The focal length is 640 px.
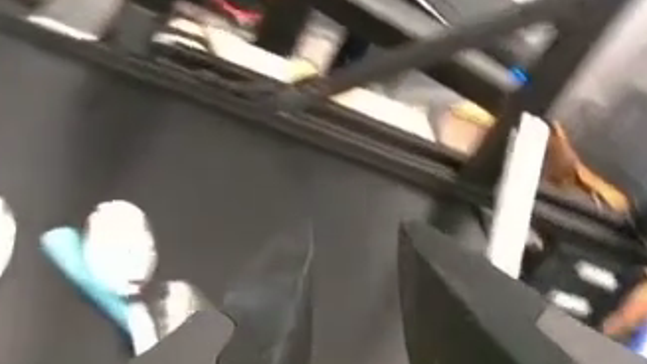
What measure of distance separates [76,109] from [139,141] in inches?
2.14

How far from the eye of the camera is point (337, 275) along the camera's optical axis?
46.3 centimetres

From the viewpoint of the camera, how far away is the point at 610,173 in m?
1.184

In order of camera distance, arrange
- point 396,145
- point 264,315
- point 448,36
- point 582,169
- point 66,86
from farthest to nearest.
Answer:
1. point 582,169
2. point 396,145
3. point 448,36
4. point 66,86
5. point 264,315

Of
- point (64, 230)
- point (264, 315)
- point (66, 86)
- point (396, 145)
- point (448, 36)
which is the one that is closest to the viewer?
point (264, 315)

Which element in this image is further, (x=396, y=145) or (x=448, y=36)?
(x=396, y=145)

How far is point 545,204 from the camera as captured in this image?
2.270 feet

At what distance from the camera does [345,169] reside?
59.0 centimetres

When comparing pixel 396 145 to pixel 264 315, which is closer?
pixel 264 315

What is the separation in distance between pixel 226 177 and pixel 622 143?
0.982 metres

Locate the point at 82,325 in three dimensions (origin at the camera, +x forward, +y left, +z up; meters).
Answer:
(0.335, 0.127, -0.075)

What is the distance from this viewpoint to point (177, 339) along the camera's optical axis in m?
0.066

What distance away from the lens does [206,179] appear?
1.590 feet

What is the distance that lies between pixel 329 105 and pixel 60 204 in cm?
31.1

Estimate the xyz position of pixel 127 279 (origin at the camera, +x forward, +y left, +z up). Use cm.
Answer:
(37.1, 11.4, -5.7)

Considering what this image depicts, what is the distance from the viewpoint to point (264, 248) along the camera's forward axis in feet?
1.475

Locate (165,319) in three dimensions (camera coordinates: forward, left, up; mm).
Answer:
(360, 89, -76)

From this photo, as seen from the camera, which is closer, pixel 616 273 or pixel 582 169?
pixel 616 273

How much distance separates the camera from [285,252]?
9.3 centimetres

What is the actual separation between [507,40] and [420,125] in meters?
0.187

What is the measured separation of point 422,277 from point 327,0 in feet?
2.763

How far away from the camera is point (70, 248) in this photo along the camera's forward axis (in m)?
0.368

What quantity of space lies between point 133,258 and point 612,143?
1.082 metres
